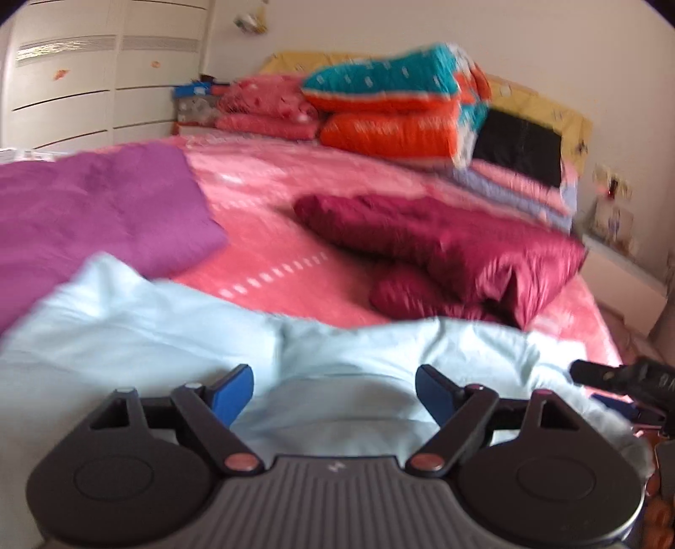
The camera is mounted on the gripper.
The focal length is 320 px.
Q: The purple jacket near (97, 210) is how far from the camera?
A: 7.7in
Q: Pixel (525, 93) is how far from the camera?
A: 40.7in
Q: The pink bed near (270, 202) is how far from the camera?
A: 19.2in
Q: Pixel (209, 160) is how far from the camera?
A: 27.6in
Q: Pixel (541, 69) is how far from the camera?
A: 37.7in
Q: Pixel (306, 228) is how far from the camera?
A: 16.9in
